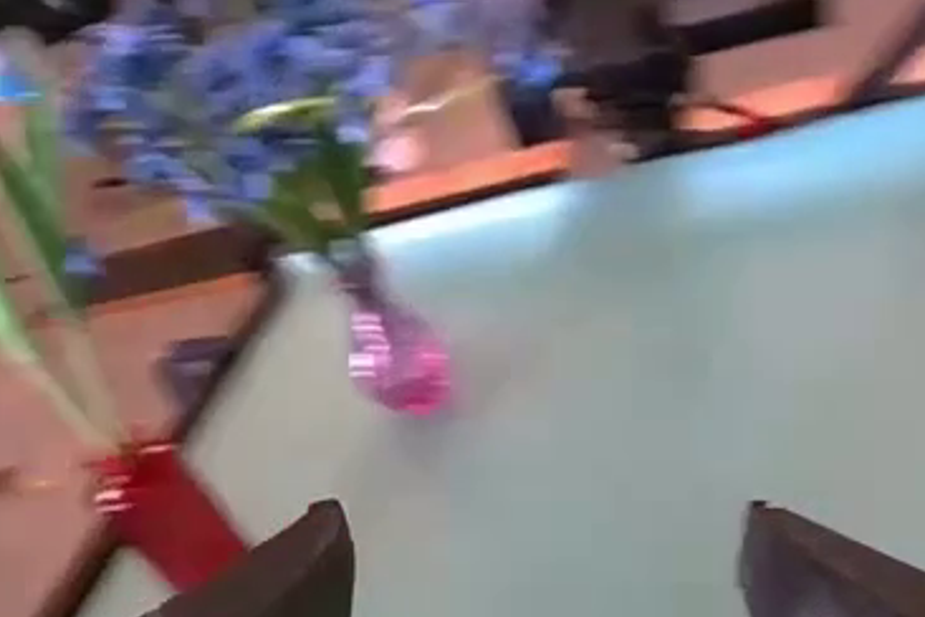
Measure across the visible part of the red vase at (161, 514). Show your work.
True span ≈ 4.7 cm
Opposite edges: (125, 542), (200, 486)
Apparent span = √((200 − 125)² + (542 − 486)²) = 94 px
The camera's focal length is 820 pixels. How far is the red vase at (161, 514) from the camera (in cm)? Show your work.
Distance from the camera = focal length × true span / apparent span = 820 × 4.7 / 94 = 41.0 cm
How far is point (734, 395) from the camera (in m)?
0.479
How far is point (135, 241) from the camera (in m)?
3.744
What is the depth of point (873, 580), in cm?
8.1
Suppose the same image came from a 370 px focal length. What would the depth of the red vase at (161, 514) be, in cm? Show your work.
Distance from the camera = focal length × true span / apparent span = 370 × 4.7 / 94 = 18.5 cm
